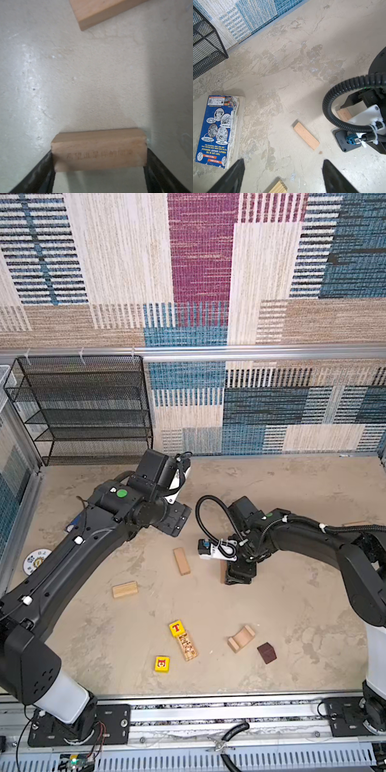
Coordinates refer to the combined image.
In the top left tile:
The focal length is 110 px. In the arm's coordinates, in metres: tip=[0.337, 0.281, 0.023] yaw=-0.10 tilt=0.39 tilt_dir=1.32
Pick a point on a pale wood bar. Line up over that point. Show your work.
Pale wood bar: at (98, 150)
Spot straight below the gripper: (98, 157)
Error right in the image ≈ 0.000 m
Error up in the image ≈ 0.011 m
Image right, in the arm's axes = (cos(yaw), sin(yaw)) = (cos(-0.10), sin(-0.10)) = (0.995, -0.100)
Image up, in the arm's axes = (-sin(yaw), cos(yaw)) = (0.100, 0.995)
Move = error right · image right + error up · image up = 0.000 · (0.995, -0.100) + 0.011 · (0.100, 0.995) = (0.001, 0.011) m
New position = tip + move = (0.337, 0.281) + (0.001, 0.011) = (0.338, 0.292) m
Distance to move = √(0.001² + 0.011²) = 0.011 m
Lined up already (within 0.02 m)? 0.011 < 0.02, so yes
